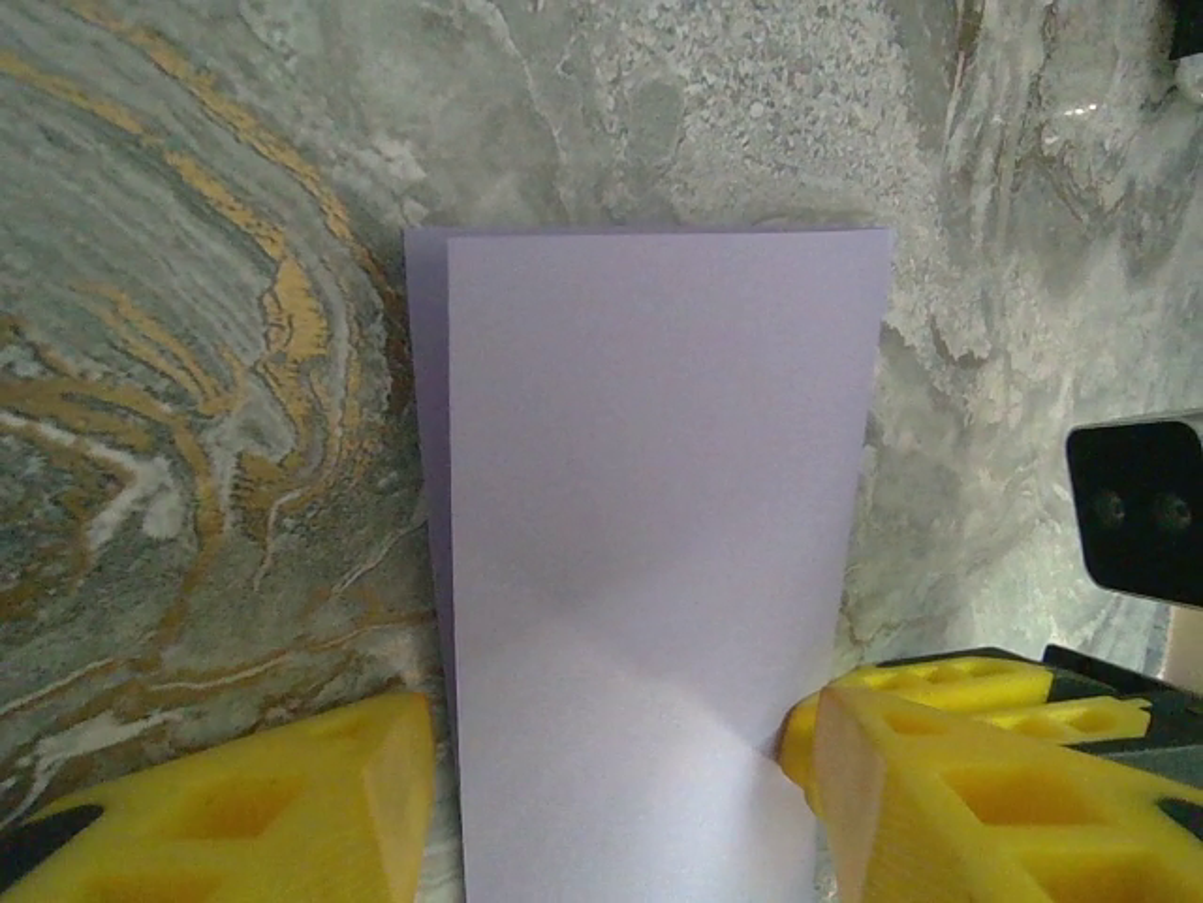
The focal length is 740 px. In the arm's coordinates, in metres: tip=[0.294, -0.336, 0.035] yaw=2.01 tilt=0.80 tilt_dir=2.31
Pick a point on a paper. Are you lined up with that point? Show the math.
Paper: at (649, 567)
Where the gripper would land if lowered vertically: (541, 682)
Offset right in the image ≈ 0.021 m
Offset up in the image ≈ 0.012 m
Image right, in the arm's axes = (cos(yaw), sin(yaw)) = (cos(2.01), sin(2.01)) = (-0.425, 0.905)
Image up, in the arm's axes = (-sin(yaw), cos(yaw)) = (-0.905, -0.425)
Move = offset right × image right + offset up × image up = 0.021 × (-0.425, 0.905) + 0.012 × (-0.905, -0.425) = (-0.020, 0.014) m
New position = tip + move = (0.294, -0.336) + (-0.020, 0.014) = (0.274, -0.322) m
Length of the move = √((-0.020)² + 0.014²) = 0.024 m
Lined up (within 0.02 m)? 0.024 ≥ 0.02, so no
